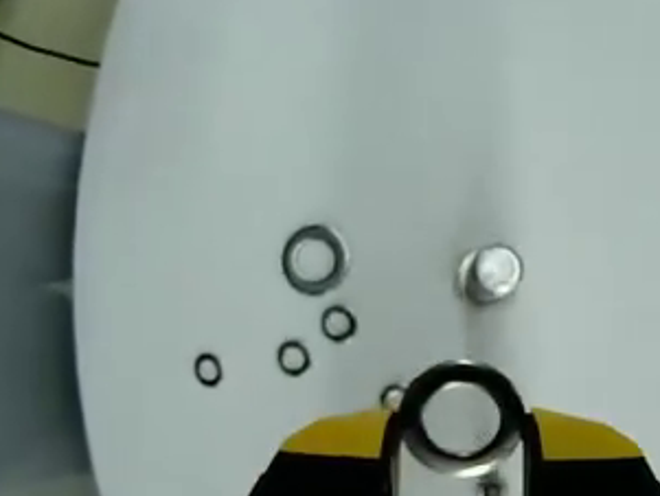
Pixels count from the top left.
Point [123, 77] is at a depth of 11.5 inches.
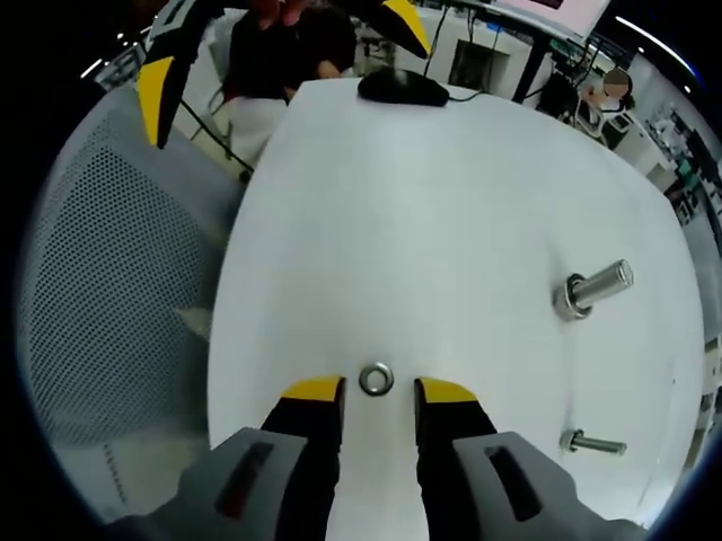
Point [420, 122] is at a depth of 8.3 inches.
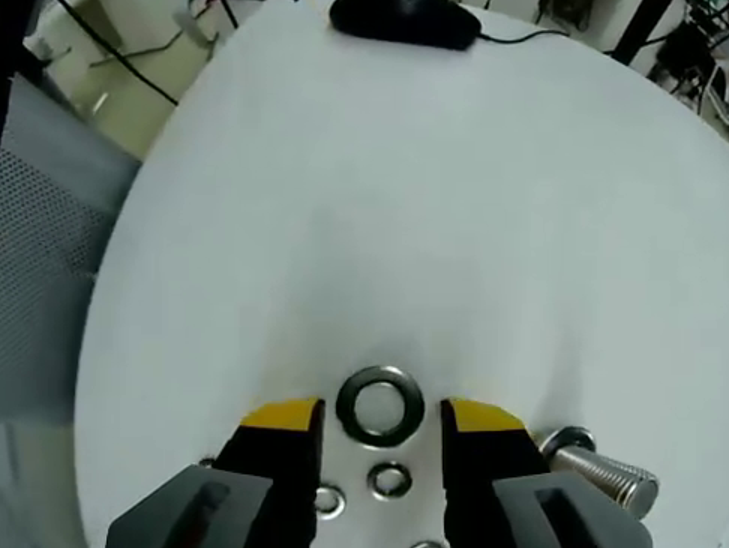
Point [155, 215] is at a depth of 6.0 inches.
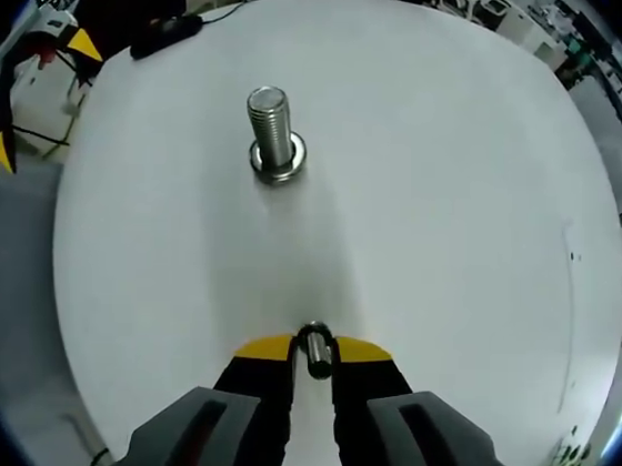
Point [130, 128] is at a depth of 6.3 inches.
